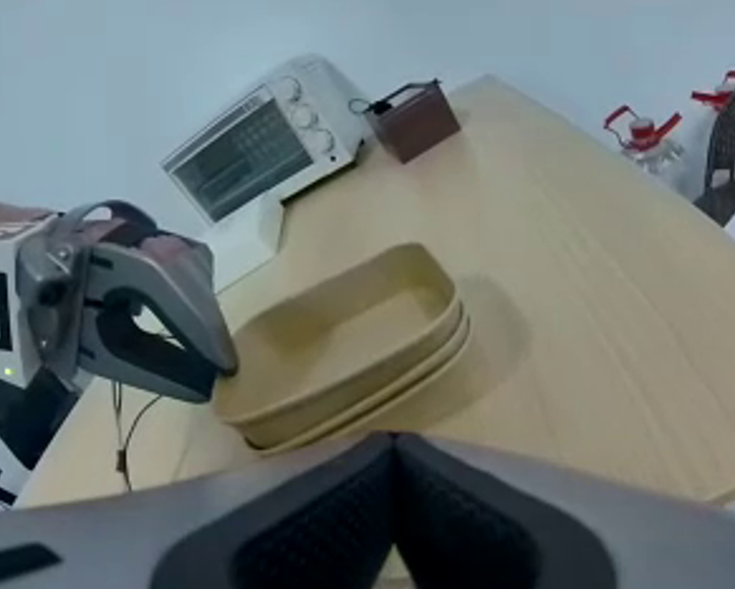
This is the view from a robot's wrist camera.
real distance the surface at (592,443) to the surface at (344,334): 8 in
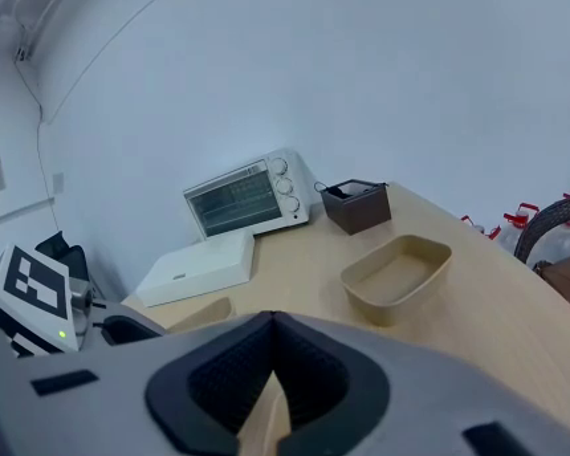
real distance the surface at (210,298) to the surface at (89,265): 74 in
